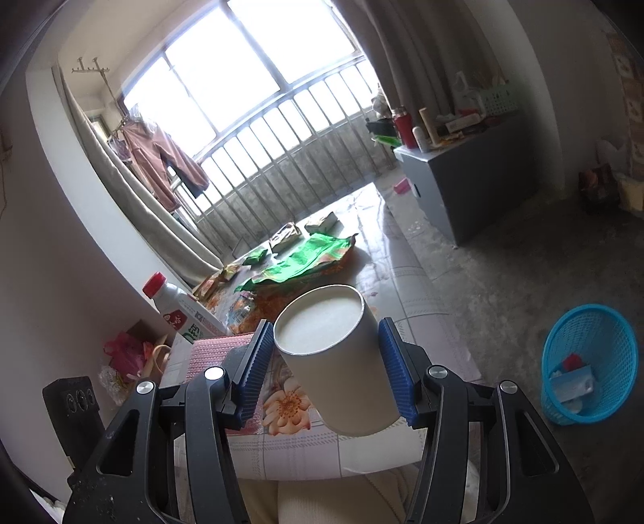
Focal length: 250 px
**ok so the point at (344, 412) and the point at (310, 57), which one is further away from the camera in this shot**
The point at (310, 57)

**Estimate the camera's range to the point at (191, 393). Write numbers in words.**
Six centimetres

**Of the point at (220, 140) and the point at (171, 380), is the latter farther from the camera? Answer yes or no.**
No

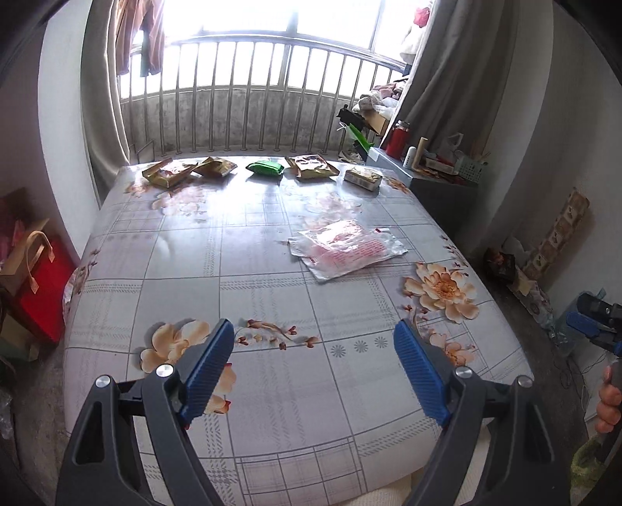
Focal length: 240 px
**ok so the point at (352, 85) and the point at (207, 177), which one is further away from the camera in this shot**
The point at (352, 85)

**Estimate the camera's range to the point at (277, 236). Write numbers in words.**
Thirty-three centimetres

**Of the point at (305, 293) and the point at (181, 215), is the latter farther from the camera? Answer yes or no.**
Yes

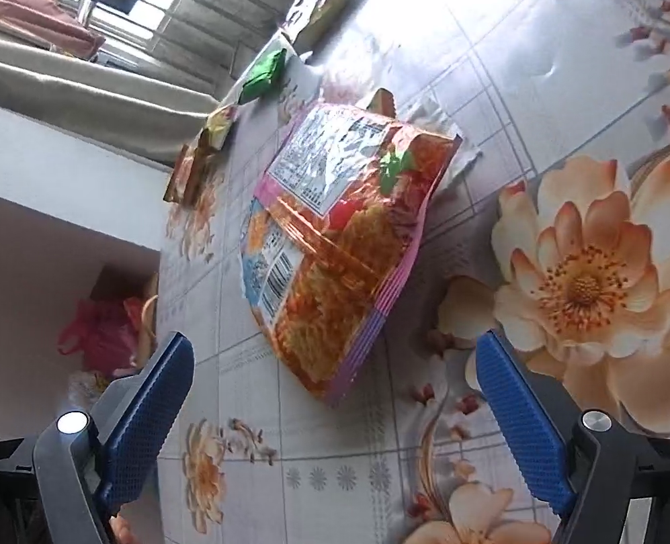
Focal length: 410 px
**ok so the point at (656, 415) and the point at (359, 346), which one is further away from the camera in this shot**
The point at (359, 346)

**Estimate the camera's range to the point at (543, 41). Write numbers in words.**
Sixteen centimetres

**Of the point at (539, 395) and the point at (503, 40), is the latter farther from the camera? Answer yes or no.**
Yes

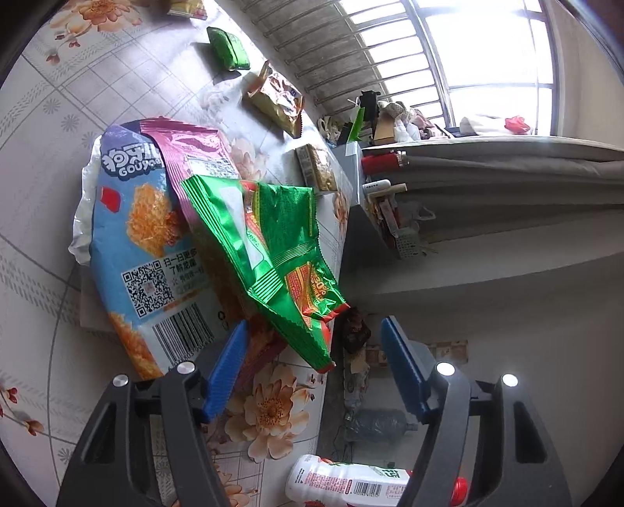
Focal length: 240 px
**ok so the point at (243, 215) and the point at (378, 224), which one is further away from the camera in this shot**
The point at (378, 224)

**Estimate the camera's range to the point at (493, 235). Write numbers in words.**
One hundred five centimetres

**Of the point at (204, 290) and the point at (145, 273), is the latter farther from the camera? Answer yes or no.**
No

